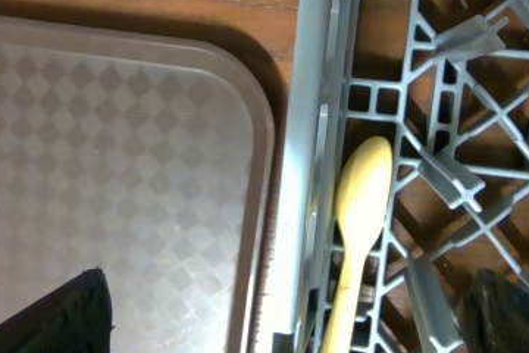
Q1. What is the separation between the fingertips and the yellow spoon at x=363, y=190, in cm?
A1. 12.6

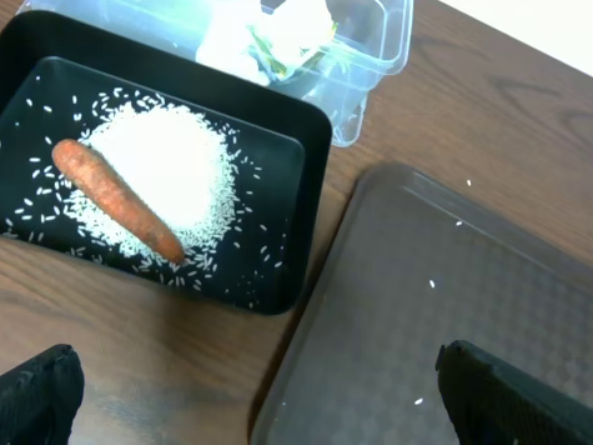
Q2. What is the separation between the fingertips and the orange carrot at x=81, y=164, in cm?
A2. 24.8

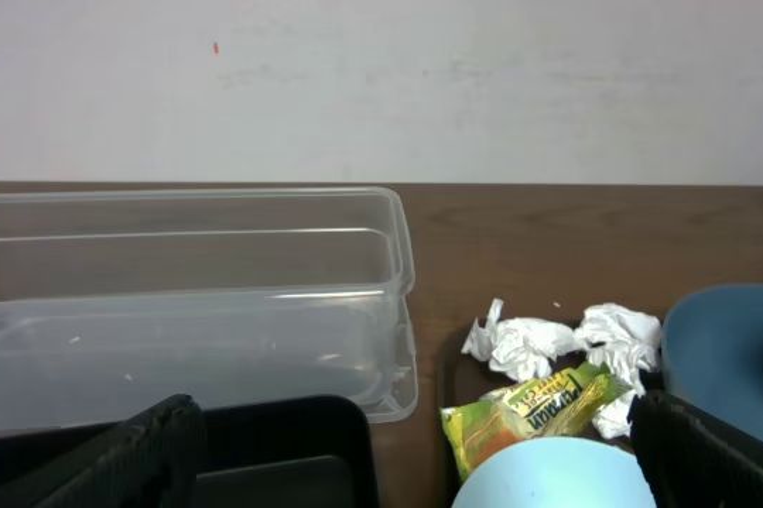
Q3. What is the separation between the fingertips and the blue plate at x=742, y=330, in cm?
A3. 34.7

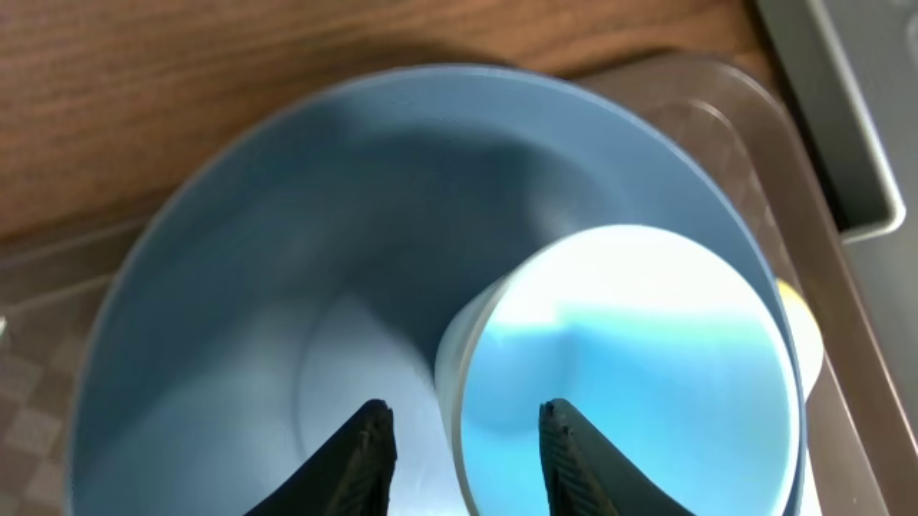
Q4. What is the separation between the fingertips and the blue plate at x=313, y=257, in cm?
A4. 8.6

